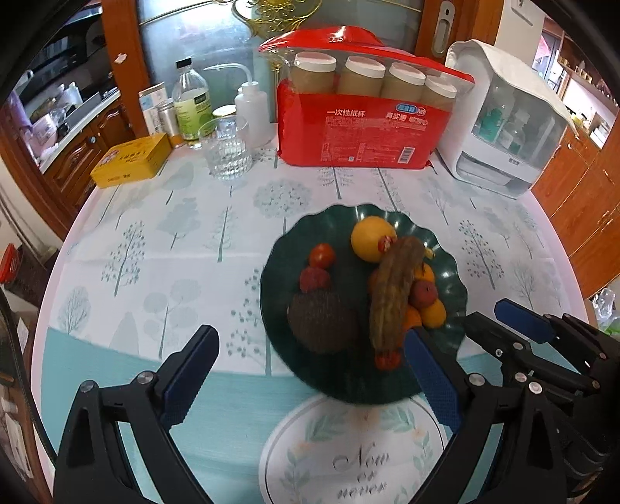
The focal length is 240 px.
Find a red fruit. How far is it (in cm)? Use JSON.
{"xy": [313, 278], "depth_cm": 24.7}
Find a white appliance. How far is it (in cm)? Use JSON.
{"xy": [485, 130], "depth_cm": 34.2}
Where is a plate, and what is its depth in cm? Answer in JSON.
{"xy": [347, 375], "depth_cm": 21.7}
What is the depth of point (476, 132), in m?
0.32
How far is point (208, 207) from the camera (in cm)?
33.5
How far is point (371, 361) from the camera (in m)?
0.23
